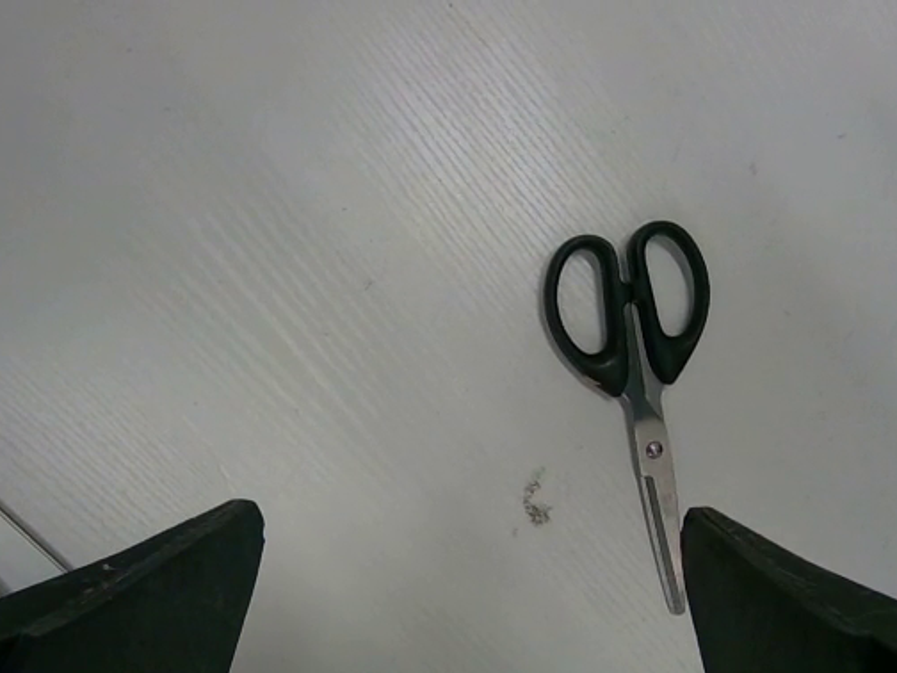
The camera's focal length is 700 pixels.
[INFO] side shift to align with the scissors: 5.9 cm to the right
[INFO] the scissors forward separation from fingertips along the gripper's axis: 10.7 cm
